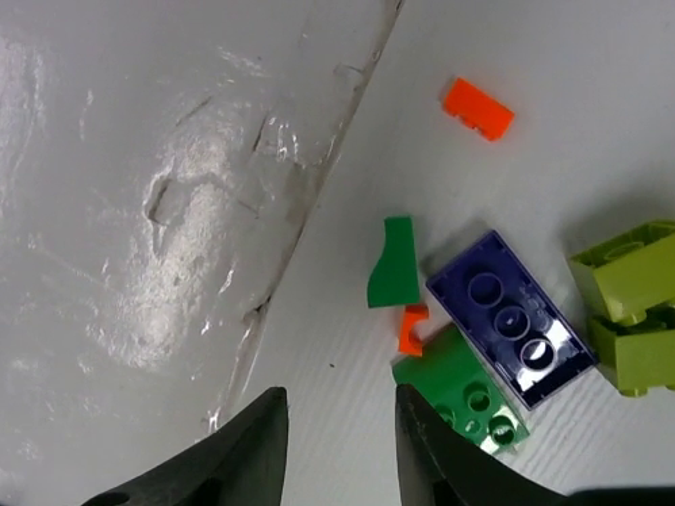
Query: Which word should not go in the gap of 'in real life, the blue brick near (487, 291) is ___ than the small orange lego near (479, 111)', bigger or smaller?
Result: Smaller
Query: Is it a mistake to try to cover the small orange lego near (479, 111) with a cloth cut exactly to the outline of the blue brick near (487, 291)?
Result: No
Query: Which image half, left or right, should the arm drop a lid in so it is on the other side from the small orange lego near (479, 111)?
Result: Left
